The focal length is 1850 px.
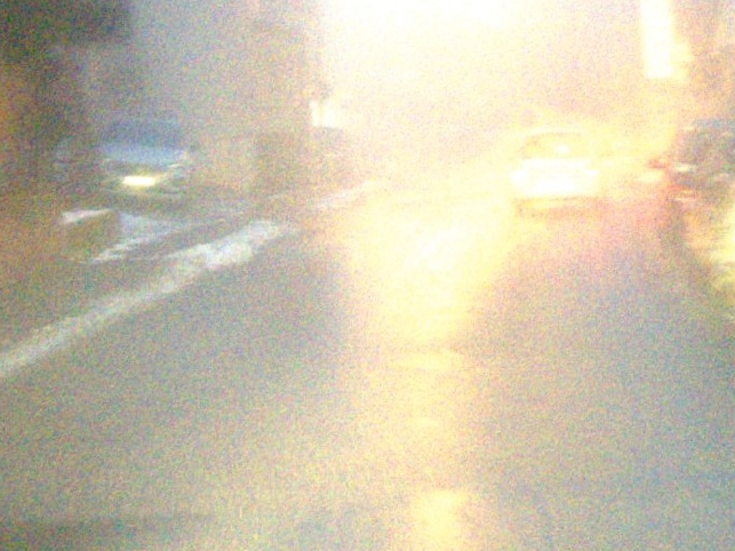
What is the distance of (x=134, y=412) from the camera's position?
11.2m

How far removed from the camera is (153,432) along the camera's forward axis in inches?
402

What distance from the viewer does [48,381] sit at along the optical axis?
493 inches

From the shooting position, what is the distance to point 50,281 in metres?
20.1

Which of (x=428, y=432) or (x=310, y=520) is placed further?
(x=428, y=432)

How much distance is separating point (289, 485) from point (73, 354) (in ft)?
19.9

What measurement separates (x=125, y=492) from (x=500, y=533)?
2011 millimetres

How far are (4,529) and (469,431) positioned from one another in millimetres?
2556

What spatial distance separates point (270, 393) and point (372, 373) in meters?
1.05

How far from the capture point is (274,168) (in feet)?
161

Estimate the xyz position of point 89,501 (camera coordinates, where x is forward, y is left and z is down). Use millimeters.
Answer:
(8385, 1206, 938)

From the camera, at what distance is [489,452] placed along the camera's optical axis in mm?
8942

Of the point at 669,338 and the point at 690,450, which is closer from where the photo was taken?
the point at 690,450

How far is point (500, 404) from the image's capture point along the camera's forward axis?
1041 cm

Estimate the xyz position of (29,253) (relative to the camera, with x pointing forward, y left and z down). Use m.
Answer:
(19.85, 3.51, -0.24)

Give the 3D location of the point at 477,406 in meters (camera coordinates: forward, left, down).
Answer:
(10.43, -0.62, 0.70)

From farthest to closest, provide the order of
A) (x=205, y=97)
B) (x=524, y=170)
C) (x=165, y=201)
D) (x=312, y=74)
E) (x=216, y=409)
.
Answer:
(x=312, y=74) → (x=205, y=97) → (x=165, y=201) → (x=524, y=170) → (x=216, y=409)

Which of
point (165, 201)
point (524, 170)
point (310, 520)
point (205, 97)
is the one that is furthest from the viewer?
point (205, 97)

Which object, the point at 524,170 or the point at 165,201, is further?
the point at 165,201

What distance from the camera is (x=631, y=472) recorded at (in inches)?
326

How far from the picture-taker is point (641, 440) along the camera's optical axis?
9.16m

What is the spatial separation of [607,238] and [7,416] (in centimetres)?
2075

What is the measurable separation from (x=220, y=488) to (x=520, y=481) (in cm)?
135
